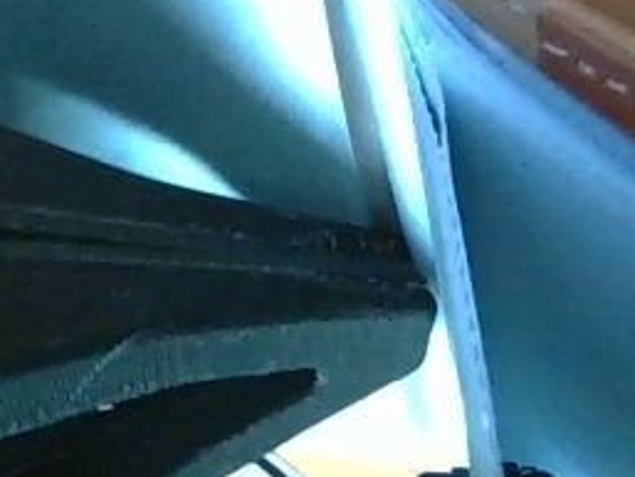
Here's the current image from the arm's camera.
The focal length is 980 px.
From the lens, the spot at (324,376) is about 11.7 cm away.
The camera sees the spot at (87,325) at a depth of 9.4 cm.
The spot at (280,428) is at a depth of 12.1 cm.
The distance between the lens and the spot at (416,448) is 17.2 cm.
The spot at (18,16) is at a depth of 13.7 cm.
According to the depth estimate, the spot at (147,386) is 10.0 cm from the camera.
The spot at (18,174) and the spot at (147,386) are 2.5 cm apart.
